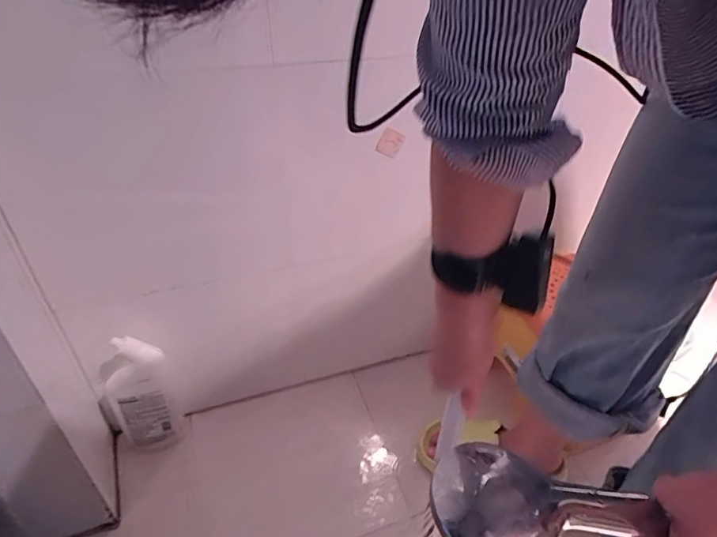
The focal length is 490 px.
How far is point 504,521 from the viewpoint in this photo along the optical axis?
313 millimetres

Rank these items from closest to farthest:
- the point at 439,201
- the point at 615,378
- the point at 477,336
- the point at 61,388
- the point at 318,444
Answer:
1. the point at 439,201
2. the point at 477,336
3. the point at 615,378
4. the point at 61,388
5. the point at 318,444

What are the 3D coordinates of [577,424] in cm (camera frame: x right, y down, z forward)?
(29.6, 21.1, 64.2)

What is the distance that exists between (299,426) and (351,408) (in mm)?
102

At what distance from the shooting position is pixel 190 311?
0.746m

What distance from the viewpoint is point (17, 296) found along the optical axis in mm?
655

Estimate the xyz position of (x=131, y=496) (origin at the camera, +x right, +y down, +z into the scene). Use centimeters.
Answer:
(-35.4, 35.8, 79.2)

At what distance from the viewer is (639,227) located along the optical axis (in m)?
0.467

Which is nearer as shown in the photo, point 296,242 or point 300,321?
point 296,242

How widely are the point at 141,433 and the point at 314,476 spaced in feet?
0.962

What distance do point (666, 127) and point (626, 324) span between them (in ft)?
0.660

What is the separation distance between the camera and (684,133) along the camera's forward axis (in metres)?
0.424

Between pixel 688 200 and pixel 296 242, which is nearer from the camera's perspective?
pixel 688 200

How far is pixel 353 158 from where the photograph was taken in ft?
2.609

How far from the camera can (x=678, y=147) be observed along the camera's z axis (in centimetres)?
43.0

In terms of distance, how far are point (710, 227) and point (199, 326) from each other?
0.673 meters

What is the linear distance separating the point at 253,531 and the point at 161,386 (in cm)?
26.8

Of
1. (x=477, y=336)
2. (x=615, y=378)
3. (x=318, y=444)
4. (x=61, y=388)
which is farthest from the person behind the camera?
(x=318, y=444)

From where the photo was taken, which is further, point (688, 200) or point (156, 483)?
point (156, 483)

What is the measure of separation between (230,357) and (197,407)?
0.389ft

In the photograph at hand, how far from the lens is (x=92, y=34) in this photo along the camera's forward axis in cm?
52.1

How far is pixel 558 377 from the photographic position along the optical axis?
0.631m

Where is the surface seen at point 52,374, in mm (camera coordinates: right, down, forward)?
(-452, 158, 757)
